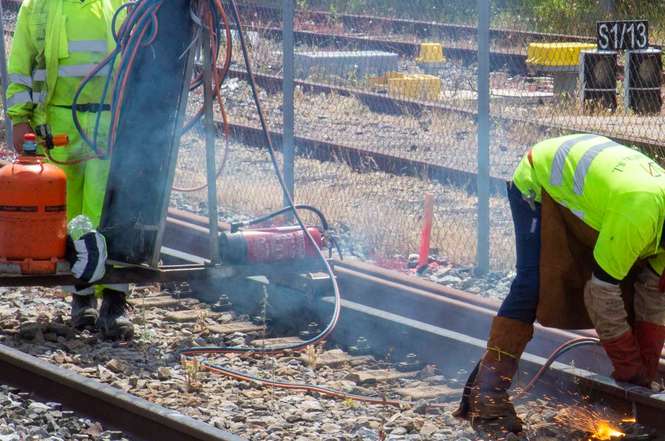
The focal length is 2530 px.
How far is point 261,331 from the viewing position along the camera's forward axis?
44.7 ft

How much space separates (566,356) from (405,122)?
1246 cm

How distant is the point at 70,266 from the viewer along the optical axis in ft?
40.8

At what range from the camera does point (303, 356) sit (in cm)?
1290

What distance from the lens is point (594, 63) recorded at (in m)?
25.3

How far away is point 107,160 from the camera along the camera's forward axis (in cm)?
1299

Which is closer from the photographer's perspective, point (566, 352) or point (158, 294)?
point (566, 352)

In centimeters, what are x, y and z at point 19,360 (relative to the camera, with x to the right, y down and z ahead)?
(-147, 65, 1190)

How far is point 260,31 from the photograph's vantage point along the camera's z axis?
1334 inches

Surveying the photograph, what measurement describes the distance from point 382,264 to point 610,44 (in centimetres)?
902

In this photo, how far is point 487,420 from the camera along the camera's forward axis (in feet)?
36.0

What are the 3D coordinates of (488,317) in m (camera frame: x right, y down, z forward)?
(0.81, 0.50, 13.07)

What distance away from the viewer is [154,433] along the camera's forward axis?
34.9 ft

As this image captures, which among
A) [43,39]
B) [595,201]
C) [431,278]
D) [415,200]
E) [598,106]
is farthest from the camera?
[598,106]

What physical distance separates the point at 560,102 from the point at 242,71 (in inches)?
203

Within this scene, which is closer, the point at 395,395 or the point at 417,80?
the point at 395,395

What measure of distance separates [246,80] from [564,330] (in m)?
16.9

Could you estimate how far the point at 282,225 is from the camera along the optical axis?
14954 mm

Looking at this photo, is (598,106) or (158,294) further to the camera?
(598,106)

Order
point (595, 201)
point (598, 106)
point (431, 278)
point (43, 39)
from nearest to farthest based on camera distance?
point (595, 201), point (43, 39), point (431, 278), point (598, 106)

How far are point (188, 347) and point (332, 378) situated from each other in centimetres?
105

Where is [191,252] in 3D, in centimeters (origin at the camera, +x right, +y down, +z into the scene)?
(-89, 20, 1605)

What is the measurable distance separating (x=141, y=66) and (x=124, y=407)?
7.61ft
